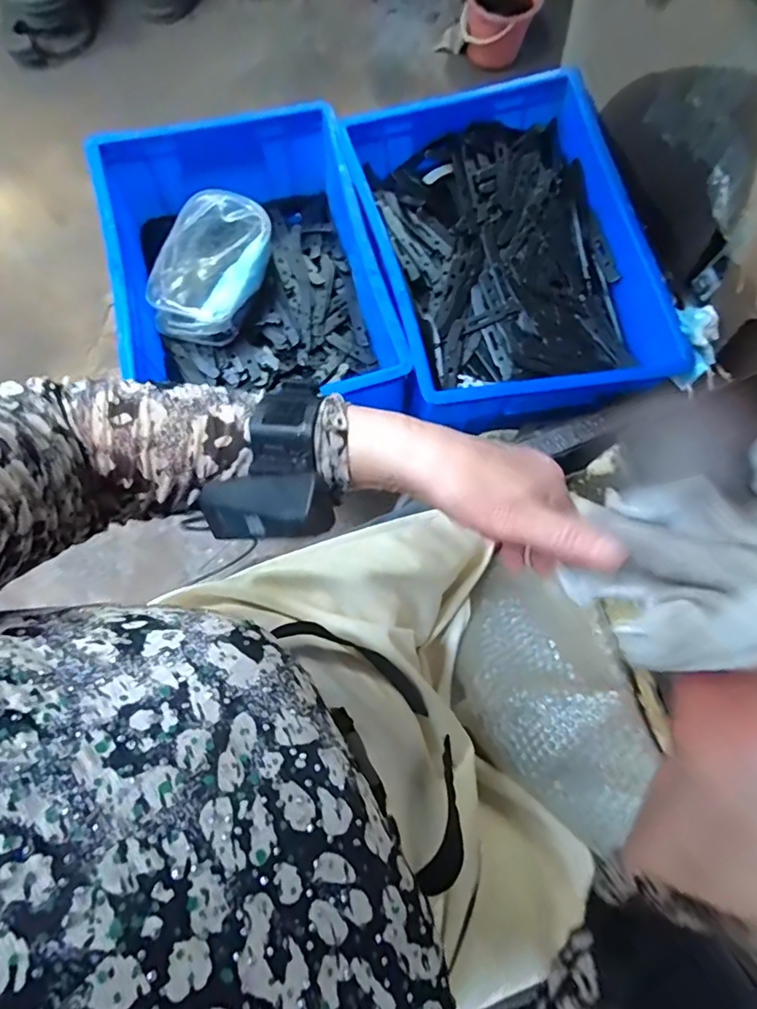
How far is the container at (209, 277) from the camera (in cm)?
63.7
